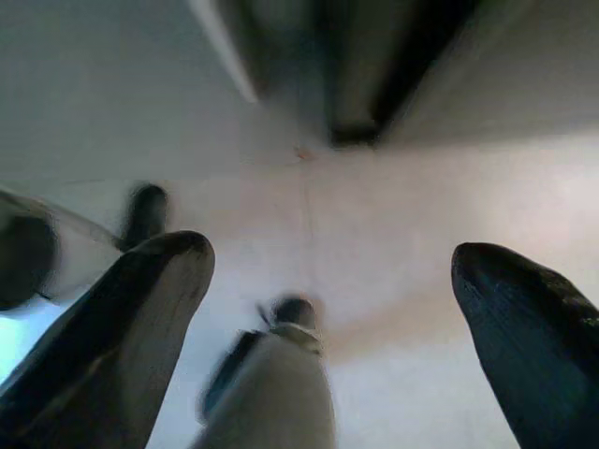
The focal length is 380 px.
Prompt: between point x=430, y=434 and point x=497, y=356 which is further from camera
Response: Point x=430, y=434 is the farther one.

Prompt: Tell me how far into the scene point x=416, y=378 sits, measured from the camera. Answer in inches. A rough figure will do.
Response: Maybe 24 in.

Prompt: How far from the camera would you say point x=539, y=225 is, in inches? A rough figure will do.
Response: Its depth is about 24 in.

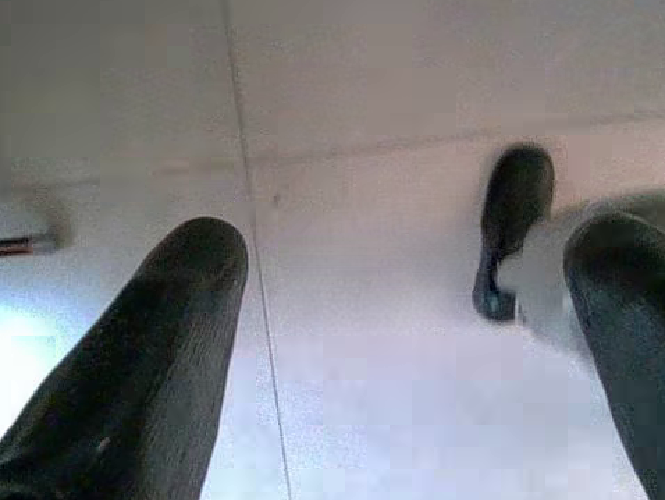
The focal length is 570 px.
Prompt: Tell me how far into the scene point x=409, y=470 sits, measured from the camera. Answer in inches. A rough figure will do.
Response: Maybe 26 in.

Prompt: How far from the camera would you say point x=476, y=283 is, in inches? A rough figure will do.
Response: Its depth is about 24 in.

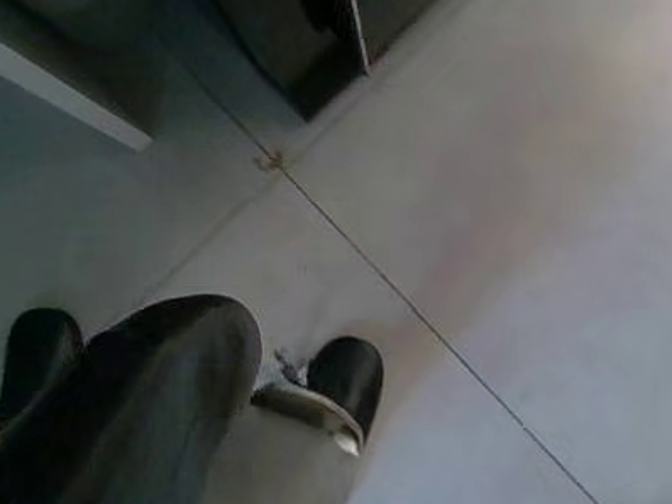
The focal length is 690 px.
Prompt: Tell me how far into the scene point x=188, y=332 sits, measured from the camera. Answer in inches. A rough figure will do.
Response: Maybe 3 in.

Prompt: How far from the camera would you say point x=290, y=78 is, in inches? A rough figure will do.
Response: Its depth is about 24 in.

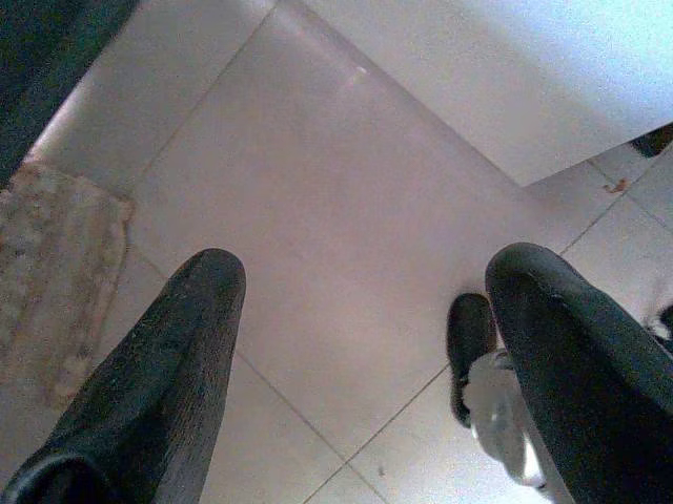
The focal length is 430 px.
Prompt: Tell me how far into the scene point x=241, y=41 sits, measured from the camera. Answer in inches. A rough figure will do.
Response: Maybe 27 in.

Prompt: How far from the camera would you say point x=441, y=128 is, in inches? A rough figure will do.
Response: Its depth is about 25 in.

